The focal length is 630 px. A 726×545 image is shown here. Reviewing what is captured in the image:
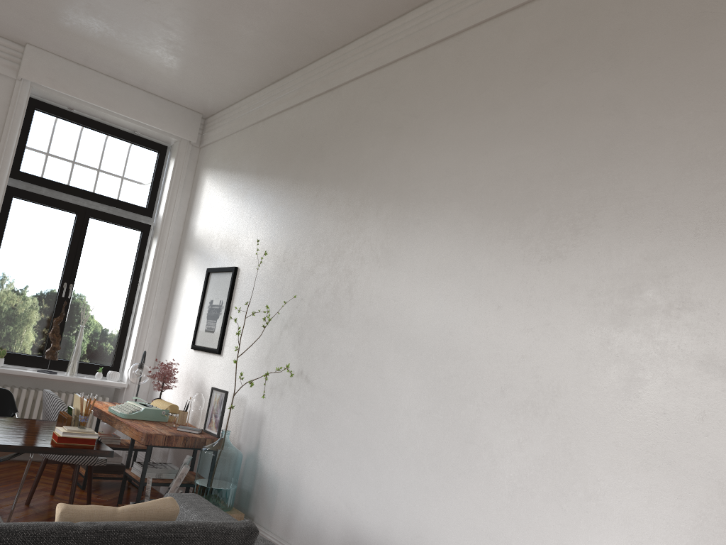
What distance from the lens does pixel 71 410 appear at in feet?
13.3

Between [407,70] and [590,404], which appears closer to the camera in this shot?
[590,404]

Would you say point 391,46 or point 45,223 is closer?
point 391,46

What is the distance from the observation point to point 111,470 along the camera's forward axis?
5.81 meters

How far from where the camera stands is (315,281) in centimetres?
470

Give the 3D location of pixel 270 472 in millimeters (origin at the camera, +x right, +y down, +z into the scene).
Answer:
(-680, 1371, 4620)

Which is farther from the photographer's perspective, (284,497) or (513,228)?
(284,497)

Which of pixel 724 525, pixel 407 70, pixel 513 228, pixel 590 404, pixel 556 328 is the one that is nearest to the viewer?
pixel 724 525

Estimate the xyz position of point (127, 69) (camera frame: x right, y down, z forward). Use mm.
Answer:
(-2341, -2153, 6261)

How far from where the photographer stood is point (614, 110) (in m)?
2.97

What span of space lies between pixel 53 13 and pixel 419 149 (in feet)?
11.8

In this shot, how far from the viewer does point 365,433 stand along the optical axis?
153 inches

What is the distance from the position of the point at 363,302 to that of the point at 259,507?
5.76 ft

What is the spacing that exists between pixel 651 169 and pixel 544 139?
0.65 meters

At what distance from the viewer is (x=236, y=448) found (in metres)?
4.72

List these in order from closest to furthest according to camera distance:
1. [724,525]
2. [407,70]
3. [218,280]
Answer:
1. [724,525]
2. [407,70]
3. [218,280]

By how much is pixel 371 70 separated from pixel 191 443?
10.3 feet

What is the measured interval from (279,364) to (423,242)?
167 centimetres

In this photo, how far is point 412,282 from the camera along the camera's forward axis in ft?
12.6

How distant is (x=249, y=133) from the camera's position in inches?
245

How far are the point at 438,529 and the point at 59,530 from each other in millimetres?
1878

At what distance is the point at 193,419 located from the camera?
17.1 ft

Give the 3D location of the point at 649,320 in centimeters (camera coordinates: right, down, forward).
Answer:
(119, 14, 262)
